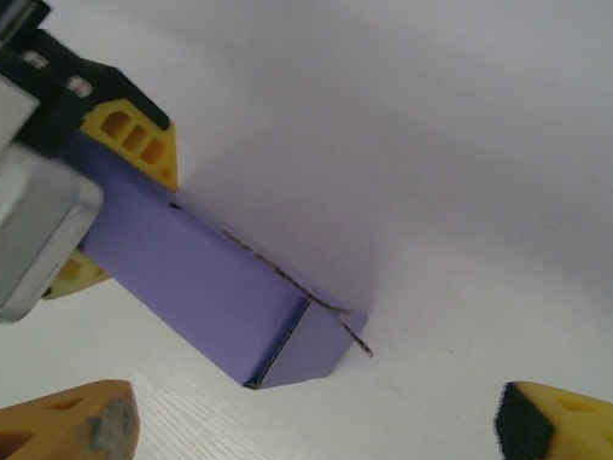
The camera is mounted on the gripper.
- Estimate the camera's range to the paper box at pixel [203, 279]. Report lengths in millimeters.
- About 158 millimeters.
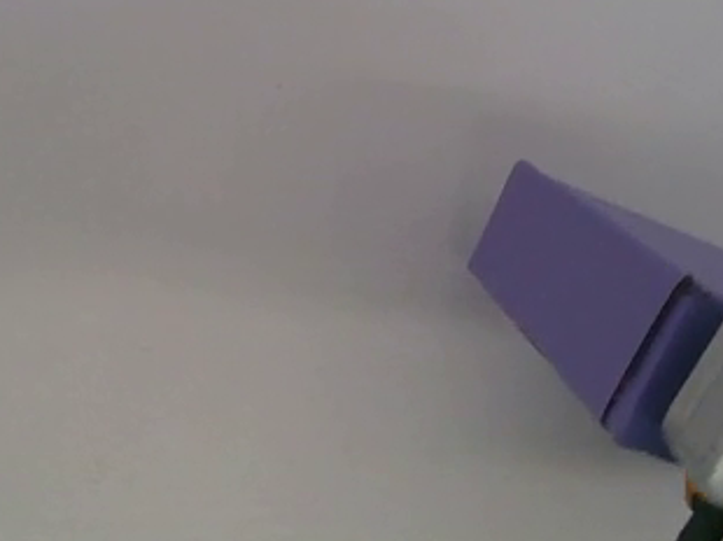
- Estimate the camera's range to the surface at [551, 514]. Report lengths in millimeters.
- About 321 millimeters.
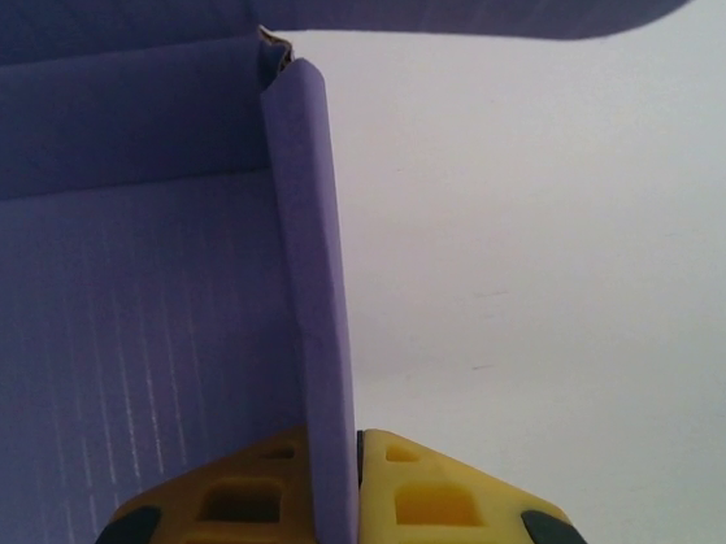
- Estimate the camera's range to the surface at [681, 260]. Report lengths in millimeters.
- About 228 millimeters.
